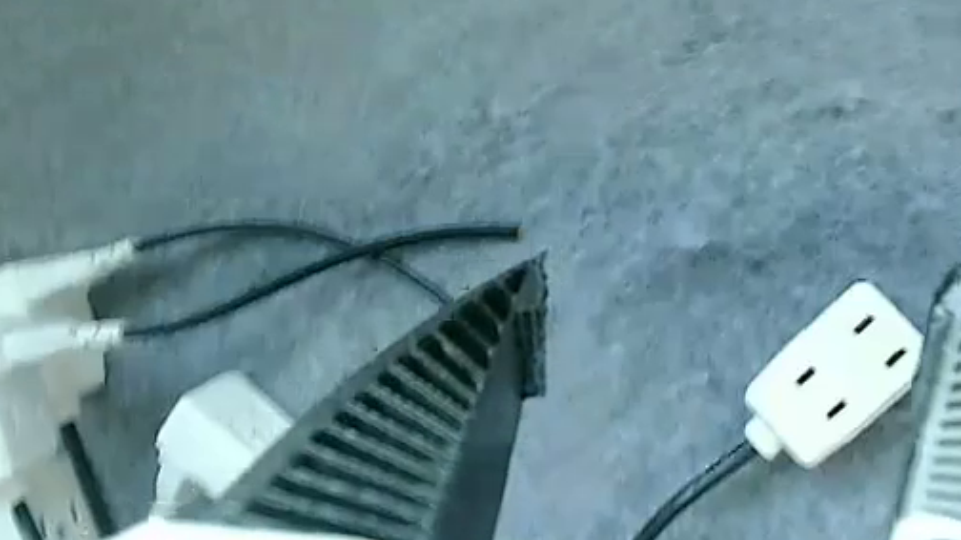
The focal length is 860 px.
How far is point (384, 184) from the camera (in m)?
0.294
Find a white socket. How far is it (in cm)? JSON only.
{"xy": [836, 376], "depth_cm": 23.9}
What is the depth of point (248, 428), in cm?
28.3
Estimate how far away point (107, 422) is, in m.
0.322
